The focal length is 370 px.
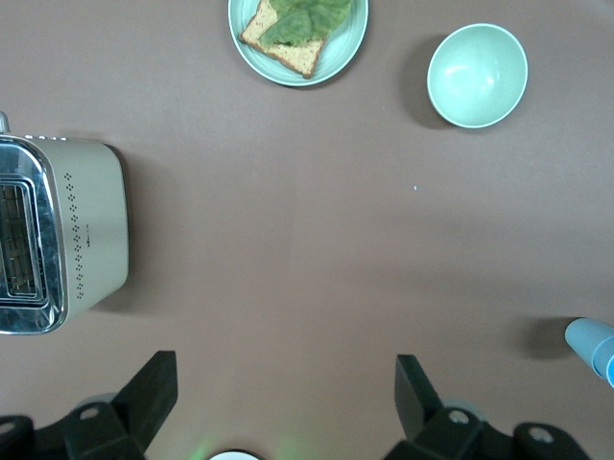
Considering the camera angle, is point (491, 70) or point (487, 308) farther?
point (487, 308)

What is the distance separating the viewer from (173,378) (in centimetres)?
14.9

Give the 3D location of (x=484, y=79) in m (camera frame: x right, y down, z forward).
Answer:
(0.253, -0.226, 0.536)

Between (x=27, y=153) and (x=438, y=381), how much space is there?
27.48 inches

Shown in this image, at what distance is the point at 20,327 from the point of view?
478mm

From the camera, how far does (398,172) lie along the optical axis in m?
0.584

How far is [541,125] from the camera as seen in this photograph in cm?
56.1

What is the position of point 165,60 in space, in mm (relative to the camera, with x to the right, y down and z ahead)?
(-221, -265, 563)

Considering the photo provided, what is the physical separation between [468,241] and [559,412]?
365mm

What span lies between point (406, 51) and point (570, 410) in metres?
0.677

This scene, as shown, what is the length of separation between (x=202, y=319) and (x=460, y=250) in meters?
0.453

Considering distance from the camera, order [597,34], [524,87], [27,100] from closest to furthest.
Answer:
[524,87]
[597,34]
[27,100]

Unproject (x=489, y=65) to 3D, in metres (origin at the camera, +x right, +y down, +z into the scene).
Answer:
(0.258, -0.242, 0.529)

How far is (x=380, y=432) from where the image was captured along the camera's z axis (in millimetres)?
682

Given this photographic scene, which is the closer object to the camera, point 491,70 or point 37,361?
point 491,70

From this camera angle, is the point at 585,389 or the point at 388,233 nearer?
the point at 388,233

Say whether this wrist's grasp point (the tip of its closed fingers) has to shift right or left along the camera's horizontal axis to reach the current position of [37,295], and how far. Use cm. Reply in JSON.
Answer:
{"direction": "left", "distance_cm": 33.5}

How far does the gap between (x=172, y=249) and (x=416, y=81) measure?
0.473 metres

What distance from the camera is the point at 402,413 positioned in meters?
0.138

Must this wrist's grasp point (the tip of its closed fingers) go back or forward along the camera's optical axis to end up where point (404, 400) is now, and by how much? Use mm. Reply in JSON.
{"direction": "back", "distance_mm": 30}

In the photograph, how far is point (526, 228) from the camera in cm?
59.4

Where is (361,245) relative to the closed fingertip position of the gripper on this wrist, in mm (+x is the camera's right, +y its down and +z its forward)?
(94, -43, 447)

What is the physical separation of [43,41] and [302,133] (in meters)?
0.419

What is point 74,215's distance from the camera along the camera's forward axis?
471 mm

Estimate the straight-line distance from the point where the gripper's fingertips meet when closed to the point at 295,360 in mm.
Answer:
521

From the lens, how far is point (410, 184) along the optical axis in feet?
1.927

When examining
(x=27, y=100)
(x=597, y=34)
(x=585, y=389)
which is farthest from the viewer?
(x=585, y=389)
